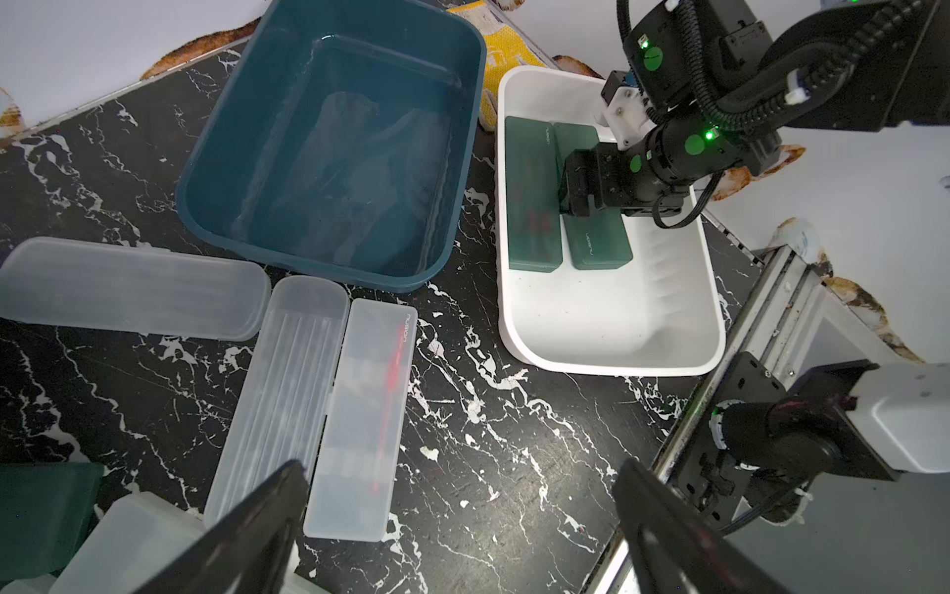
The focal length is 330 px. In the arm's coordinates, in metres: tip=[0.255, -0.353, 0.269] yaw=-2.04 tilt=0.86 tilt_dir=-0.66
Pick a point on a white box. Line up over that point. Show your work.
White box: pixel (616, 318)
Spot straight below the gripper: (410, 441)
Gap right in the picture ~ 0.242 m
Gap up in the picture ~ 0.128 m
Picture right, in the arm's axes = (cos(yaw), sin(yaw)) = (cos(-2.04), sin(-2.04)) = (-0.452, -0.892)
Picture up, in the arm's axes = (-sin(yaw), cos(yaw)) = (0.892, -0.452)
Move = gap right * picture right + gap up * picture up = 0.242 * (-0.452, -0.892) + 0.128 * (0.892, -0.452) = (0.005, -0.274) m
New position = tip + move = (0.255, -0.353) + (0.005, -0.274) = (0.260, -0.627) m
Distance to move = sqrt(0.005**2 + (-0.274)**2) = 0.274 m
Lined up already (within 0.02 m)? 0.274 >= 0.02, so no
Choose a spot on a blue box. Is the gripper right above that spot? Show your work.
Blue box: pixel (206, 180)
Spot straight below the gripper: (410, 441)
Gap right in the picture ~ -0.205 m
Gap up in the picture ~ 0.214 m
Picture right, in the arm's axes = (cos(yaw), sin(yaw)) = (cos(-2.04), sin(-2.04)) = (-0.452, -0.892)
Picture up, in the arm's axes = (-sin(yaw), cos(yaw)) = (0.892, -0.452)
Move = gap right * picture right + gap up * picture up = -0.205 * (-0.452, -0.892) + 0.214 * (0.892, -0.452) = (0.284, 0.086) m
New position = tip + move = (0.255, -0.353) + (0.284, 0.086) = (0.539, -0.267) m
Distance to move = sqrt(0.284**2 + 0.086**2) = 0.297 m
Lined up (within 0.02 m)? 0.297 >= 0.02, so no
